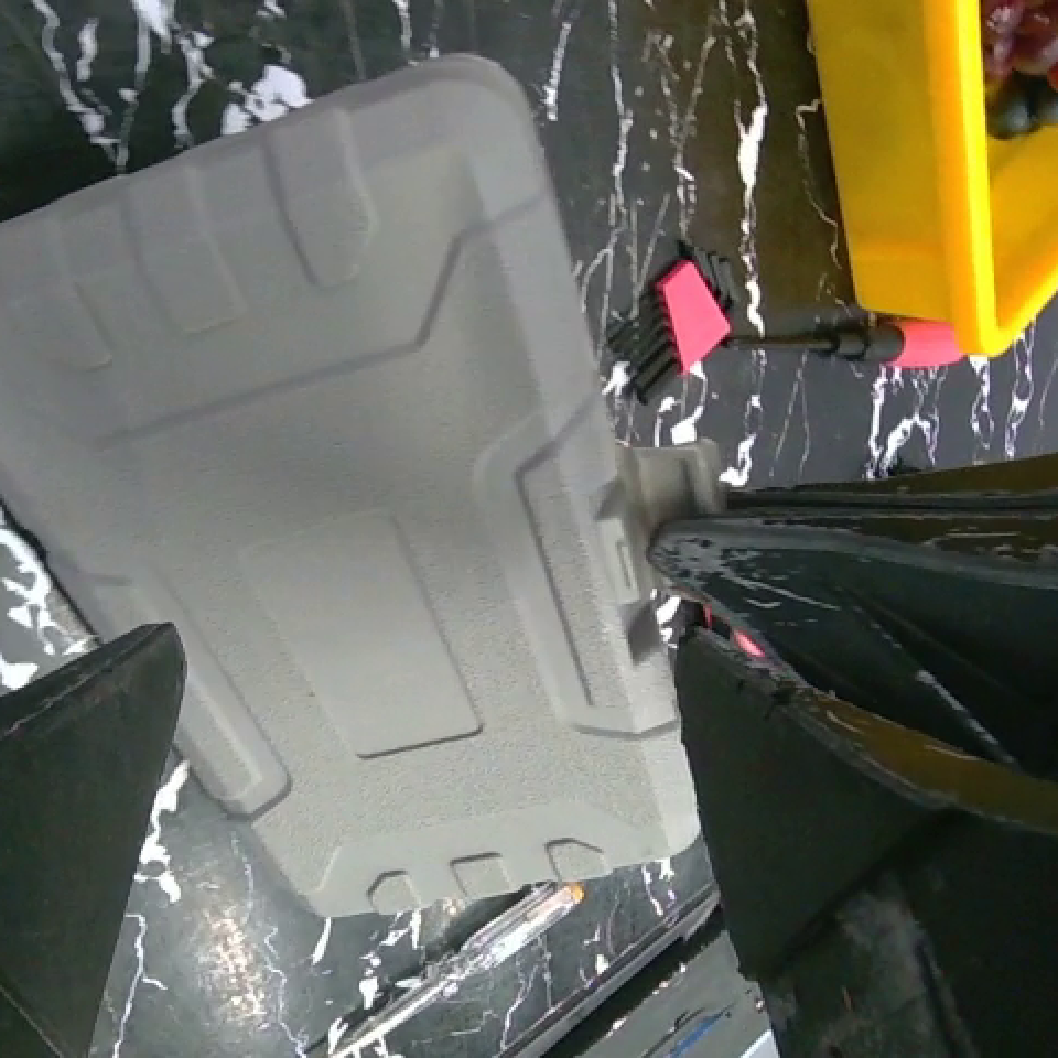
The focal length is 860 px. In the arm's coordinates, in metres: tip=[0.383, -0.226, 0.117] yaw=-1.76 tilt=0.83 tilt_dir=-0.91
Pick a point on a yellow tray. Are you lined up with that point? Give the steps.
Yellow tray: at (970, 225)
Going straight down, the gripper lands at: (316, 588)
Gap right in the picture ≈ 0.264 m
Gap up in the picture ≈ 0.087 m
Picture right, in the arm's axes = (cos(yaw), sin(yaw)) = (cos(-1.76), sin(-1.76)) = (-0.188, -0.982)
Picture up, in the arm's axes = (-sin(yaw), cos(yaw)) = (0.982, -0.188)
Move = gap right × picture right + gap up × picture up = 0.264 × (-0.188, -0.982) + 0.087 × (0.982, -0.188) = (0.036, -0.276) m
New position = tip + move = (0.383, -0.226) + (0.036, -0.276) = (0.419, -0.502) m
Distance to move = √(0.036² + (-0.276)²) = 0.278 m
Lined up (within 0.02 m)? 0.278 ≥ 0.02, so no
